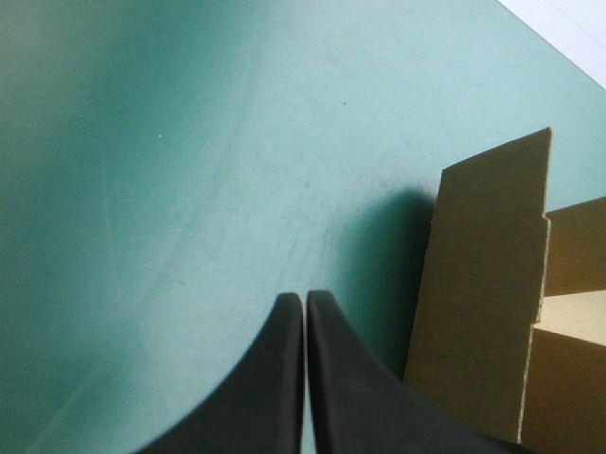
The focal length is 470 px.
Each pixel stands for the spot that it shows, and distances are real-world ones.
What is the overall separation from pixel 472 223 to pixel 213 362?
0.185 metres

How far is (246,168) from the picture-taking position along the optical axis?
320mm

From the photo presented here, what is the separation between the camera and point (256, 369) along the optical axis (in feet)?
0.268

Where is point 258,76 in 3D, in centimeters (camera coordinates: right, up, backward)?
(-3.0, 9.5, -34.6)

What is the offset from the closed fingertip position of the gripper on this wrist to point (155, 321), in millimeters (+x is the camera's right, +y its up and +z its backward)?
(-83, -35, -146)

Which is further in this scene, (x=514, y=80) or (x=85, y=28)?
(x=514, y=80)

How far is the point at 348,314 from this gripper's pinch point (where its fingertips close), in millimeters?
210

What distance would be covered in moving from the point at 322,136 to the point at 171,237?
14.0 centimetres

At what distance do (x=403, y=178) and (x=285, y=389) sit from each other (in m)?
0.322

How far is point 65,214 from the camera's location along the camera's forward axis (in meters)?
0.261

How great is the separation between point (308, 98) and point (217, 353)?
0.197 m

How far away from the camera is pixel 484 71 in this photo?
47.0cm

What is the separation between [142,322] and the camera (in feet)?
0.863

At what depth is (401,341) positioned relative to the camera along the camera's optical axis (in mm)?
335

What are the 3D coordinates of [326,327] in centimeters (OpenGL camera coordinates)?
(0.5, -2.5, -9.6)

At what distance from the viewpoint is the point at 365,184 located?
36.2 cm

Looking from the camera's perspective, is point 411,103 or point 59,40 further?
point 411,103

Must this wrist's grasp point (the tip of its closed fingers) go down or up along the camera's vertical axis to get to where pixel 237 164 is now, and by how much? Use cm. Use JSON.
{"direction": "up", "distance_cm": 5.9}

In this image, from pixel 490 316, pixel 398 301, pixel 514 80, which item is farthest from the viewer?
pixel 514 80

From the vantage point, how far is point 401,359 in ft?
1.088

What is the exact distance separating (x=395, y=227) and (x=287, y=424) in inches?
12.07

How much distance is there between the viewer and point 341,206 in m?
0.346

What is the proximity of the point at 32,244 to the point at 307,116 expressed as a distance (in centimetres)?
20.1

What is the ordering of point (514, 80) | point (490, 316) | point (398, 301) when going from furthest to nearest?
point (514, 80), point (398, 301), point (490, 316)

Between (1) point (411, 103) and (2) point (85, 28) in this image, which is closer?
(2) point (85, 28)

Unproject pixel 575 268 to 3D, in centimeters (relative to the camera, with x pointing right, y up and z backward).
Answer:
(18.7, -4.4, -32.1)

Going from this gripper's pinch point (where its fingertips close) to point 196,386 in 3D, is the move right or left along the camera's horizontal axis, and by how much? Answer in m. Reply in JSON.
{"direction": "left", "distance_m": 0.059}
